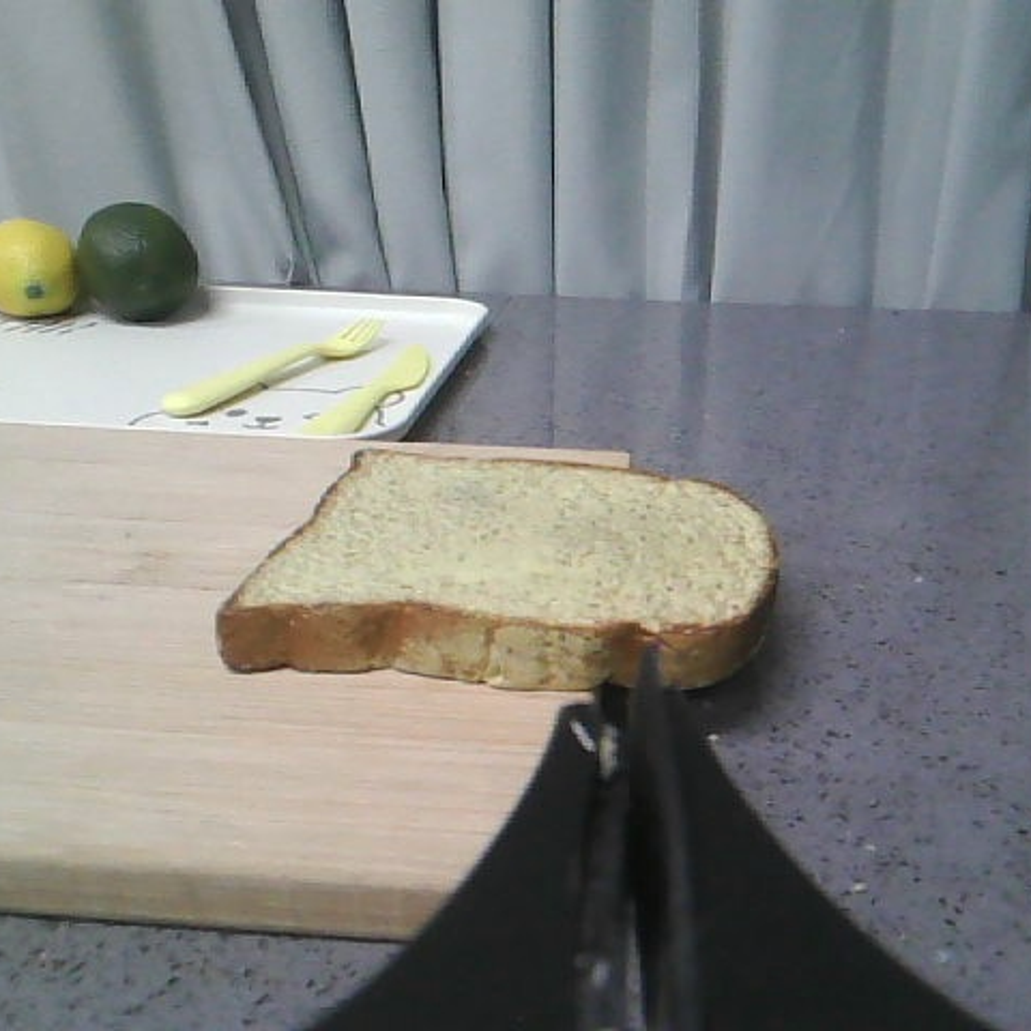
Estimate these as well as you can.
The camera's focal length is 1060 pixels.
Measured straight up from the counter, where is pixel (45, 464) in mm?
Its height is 16 millimeters.

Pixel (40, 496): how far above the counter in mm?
Its height is 16 millimeters.

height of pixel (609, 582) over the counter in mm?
It's 34 millimeters up.

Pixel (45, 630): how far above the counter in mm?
It's 15 millimeters up.

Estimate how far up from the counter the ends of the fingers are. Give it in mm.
I'd estimate 94 millimeters.

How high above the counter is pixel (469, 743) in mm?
It's 16 millimeters up.

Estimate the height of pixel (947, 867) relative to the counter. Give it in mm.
It's 0 millimeters up.

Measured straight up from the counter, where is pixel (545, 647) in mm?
It's 29 millimeters up.

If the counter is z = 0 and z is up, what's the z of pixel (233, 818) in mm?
Its height is 16 millimeters.

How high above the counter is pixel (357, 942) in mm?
Its height is 0 millimeters.

